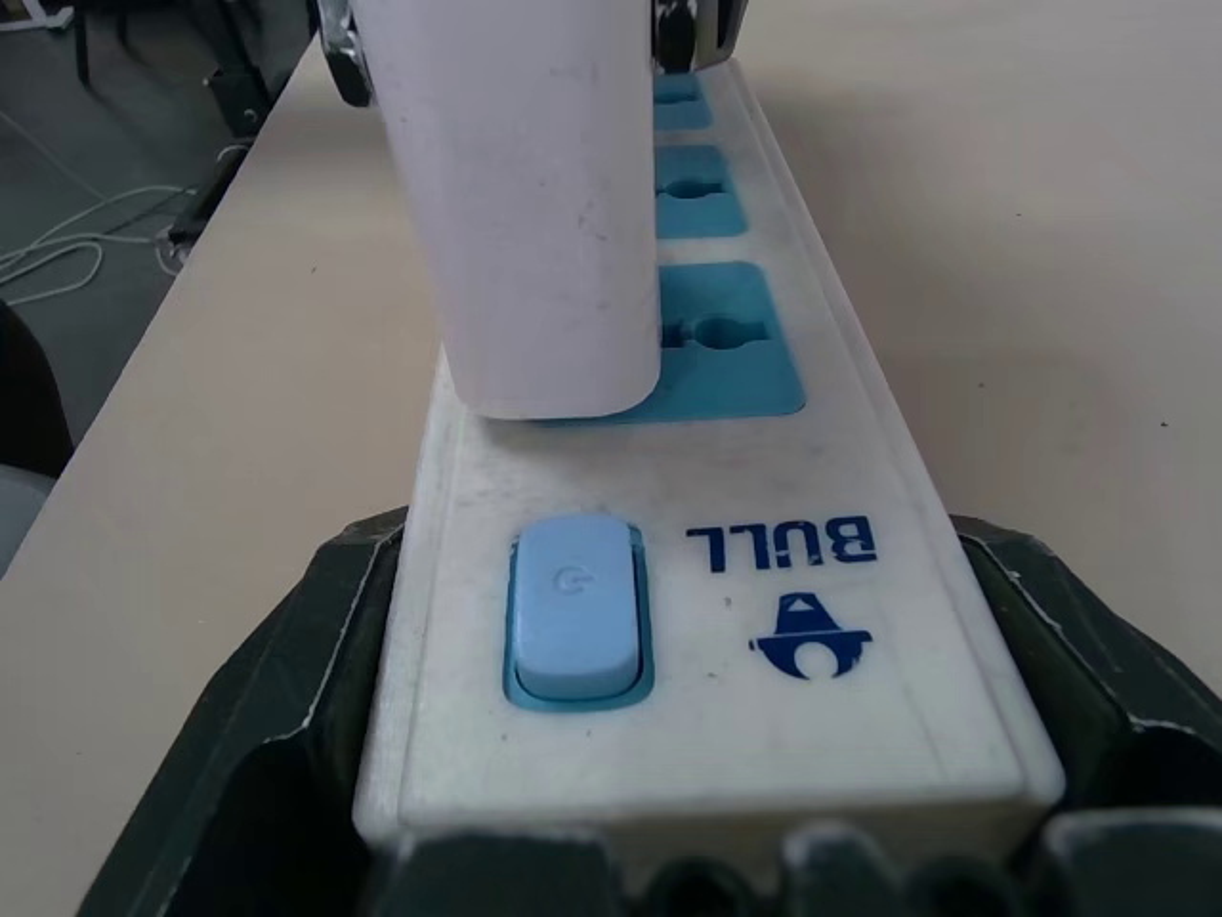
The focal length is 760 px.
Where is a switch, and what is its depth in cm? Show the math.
Position in the image: (575, 640)
Opposite edges: (575, 514), (575, 700)
Apparent size = 700 - 514 = 186 px
Real size ≈ 1.7 cm
Depth = focal length · real size / apparent size = 760 · 1.7 / 186 = 6.9 cm
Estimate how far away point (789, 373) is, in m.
0.09
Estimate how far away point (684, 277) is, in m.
0.10
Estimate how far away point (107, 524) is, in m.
0.12
